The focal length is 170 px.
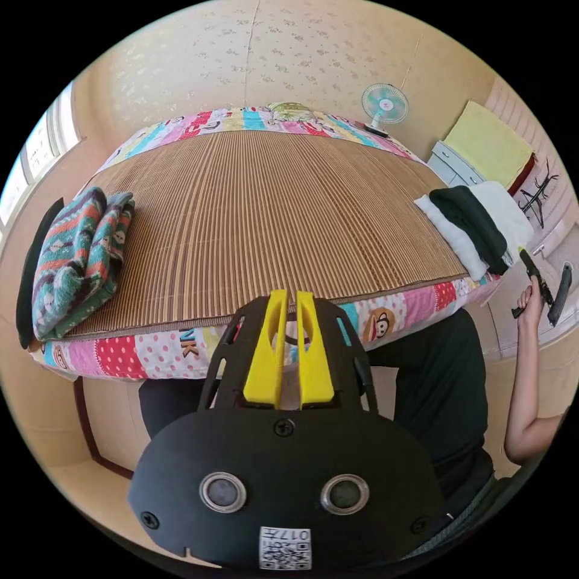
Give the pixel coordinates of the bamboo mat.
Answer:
(271, 217)

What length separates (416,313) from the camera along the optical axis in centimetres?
27.8

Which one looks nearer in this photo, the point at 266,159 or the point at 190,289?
the point at 190,289

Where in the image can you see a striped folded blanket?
[75,259]

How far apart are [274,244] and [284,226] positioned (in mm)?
49

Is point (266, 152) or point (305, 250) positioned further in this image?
point (266, 152)

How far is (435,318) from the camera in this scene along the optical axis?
0.31m

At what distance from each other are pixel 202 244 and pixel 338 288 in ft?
0.75

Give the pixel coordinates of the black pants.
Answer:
[476,226]

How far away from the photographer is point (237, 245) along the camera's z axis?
10.28 inches

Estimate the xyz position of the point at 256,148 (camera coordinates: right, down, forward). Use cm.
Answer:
(-11.5, -48.6, 43.1)

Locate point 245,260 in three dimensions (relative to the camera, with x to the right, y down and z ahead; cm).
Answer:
(-7.1, -5.4, 25.1)

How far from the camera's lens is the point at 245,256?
25.4cm

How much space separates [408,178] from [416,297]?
0.64m

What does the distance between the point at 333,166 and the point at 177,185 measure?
0.45m

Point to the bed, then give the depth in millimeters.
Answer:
(151, 353), 181 millimeters

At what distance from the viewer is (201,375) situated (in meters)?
0.20

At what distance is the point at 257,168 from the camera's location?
0.37m

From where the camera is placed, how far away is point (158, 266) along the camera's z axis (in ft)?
0.73

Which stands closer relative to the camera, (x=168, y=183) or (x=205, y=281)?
(x=205, y=281)

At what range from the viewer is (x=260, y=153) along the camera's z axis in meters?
0.41
